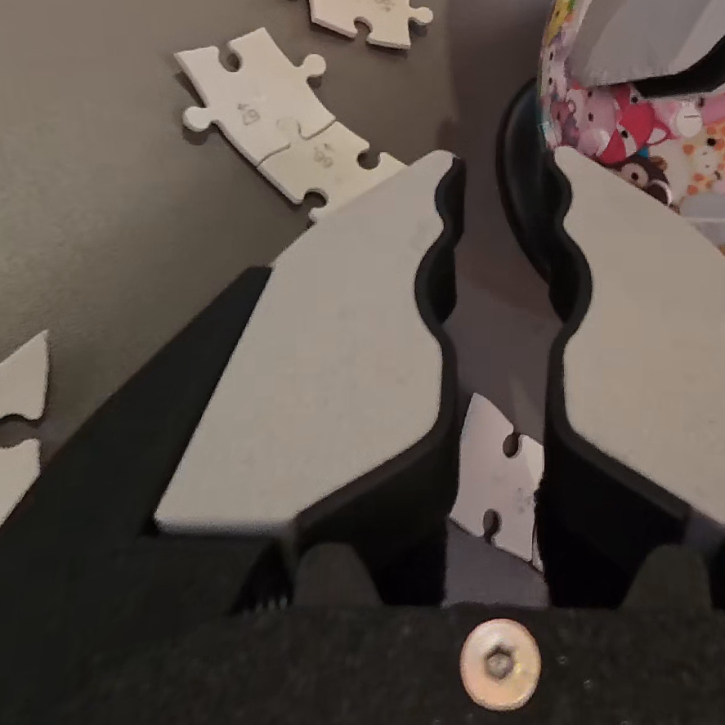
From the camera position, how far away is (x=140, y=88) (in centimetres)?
15.0

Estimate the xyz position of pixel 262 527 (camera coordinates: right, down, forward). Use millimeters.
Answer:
(-8, 14, 71)

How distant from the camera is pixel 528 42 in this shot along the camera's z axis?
0.195 meters

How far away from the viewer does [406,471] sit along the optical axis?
0.073 metres

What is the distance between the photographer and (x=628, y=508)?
0.225 ft

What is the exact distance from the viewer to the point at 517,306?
0.586 ft

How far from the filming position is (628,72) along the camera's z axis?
10.4cm

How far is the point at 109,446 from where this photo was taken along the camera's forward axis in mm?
81

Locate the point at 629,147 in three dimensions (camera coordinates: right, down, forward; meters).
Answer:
(0.051, -0.041, 0.114)

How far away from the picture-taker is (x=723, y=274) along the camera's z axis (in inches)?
3.29

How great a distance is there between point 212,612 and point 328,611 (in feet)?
0.038

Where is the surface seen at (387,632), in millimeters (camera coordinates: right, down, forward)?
(3, 20, 58)

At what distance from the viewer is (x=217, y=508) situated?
0.240ft
